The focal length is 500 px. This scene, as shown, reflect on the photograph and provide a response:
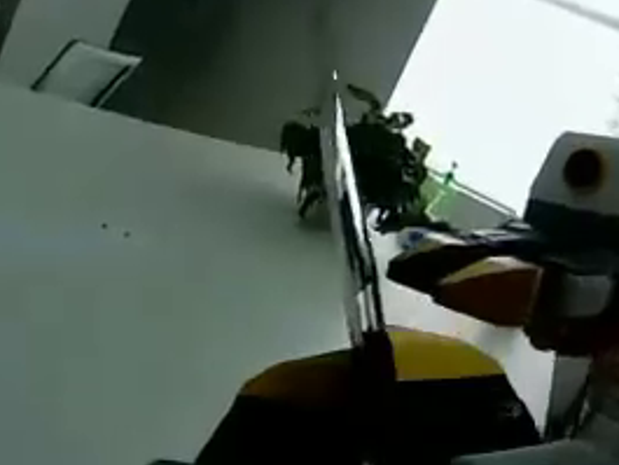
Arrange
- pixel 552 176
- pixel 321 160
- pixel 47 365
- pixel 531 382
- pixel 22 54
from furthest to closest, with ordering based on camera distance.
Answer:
pixel 22 54, pixel 321 160, pixel 531 382, pixel 47 365, pixel 552 176

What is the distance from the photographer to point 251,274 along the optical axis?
29.41 inches

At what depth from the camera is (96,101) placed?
1425 millimetres

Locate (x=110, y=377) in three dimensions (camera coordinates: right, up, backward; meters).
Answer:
(-0.171, -0.133, -0.395)

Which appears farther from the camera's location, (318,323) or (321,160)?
(321,160)

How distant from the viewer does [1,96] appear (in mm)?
831

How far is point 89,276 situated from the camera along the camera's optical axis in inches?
20.24

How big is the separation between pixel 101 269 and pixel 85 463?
0.287m

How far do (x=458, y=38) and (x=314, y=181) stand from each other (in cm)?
184.1

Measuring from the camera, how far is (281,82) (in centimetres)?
285.3

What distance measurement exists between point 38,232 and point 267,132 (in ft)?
8.051

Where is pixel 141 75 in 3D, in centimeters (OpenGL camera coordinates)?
(-122.8, 106.0, -327.5)

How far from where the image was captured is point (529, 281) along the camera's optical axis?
0.594ft

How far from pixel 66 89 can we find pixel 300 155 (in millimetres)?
673

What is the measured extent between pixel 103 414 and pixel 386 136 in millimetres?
899

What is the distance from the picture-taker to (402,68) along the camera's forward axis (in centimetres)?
256.3

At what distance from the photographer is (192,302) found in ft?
1.930

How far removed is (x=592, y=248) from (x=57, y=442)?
0.367 meters

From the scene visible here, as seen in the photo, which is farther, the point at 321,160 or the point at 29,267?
the point at 321,160

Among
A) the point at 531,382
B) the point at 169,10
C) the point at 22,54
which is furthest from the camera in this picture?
the point at 169,10

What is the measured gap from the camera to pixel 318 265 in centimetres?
92.7

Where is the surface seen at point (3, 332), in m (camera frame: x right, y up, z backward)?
(-0.259, -0.102, -0.360)
